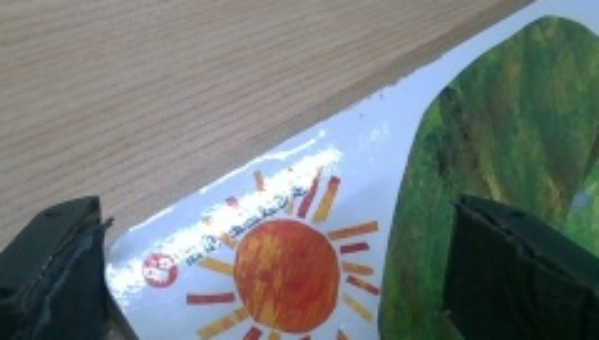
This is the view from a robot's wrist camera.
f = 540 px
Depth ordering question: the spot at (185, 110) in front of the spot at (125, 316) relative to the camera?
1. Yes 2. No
2.
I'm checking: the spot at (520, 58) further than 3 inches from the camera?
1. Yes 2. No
1.
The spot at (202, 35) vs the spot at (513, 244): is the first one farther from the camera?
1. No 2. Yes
2.
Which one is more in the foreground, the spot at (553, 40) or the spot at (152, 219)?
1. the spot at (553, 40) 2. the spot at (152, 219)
2.
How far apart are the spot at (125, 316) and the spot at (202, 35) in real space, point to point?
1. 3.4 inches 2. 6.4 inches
1.
